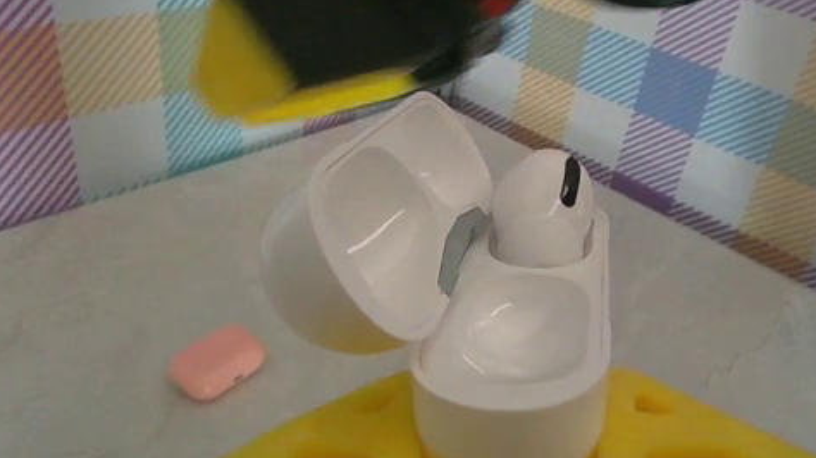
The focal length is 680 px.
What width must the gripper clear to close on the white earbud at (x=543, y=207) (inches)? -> Somewhere near 0.6 in.
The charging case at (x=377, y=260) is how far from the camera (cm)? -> Roughly 7.5 cm from the viewpoint.
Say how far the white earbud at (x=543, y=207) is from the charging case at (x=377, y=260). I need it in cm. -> That's roughly 2.7 cm.
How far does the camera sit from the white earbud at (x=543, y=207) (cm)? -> Somewhere near 9.4 cm.
